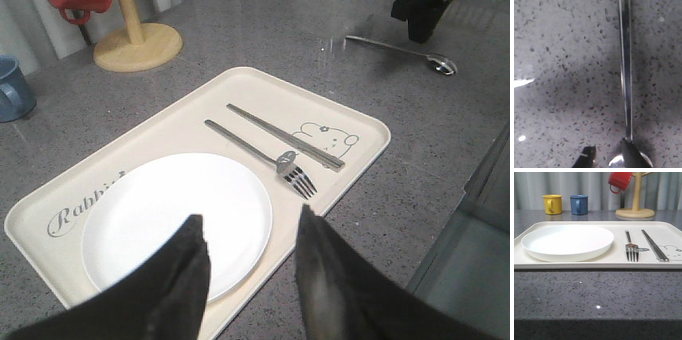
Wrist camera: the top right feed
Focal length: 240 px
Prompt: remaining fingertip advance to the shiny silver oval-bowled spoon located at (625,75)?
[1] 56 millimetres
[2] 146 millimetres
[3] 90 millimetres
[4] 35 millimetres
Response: [1]

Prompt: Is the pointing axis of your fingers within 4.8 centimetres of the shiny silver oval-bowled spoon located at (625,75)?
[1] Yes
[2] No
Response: [1]

